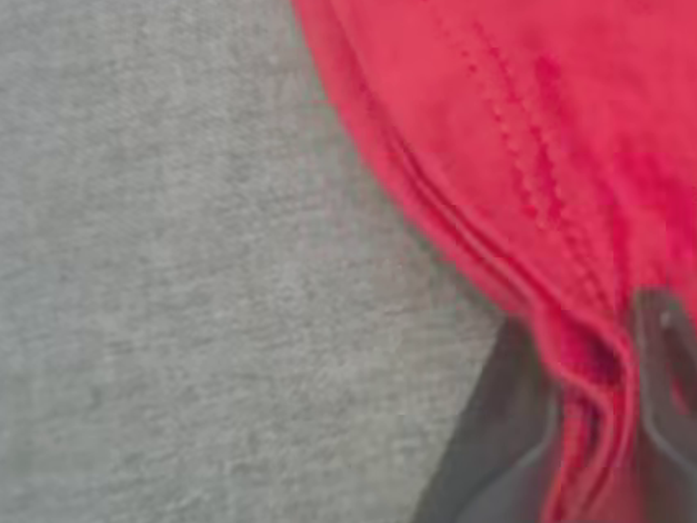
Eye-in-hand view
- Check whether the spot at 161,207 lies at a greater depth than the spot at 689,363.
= Yes
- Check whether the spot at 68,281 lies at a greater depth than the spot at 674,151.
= Yes
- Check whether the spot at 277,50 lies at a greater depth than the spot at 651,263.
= Yes
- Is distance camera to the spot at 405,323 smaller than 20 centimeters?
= Yes
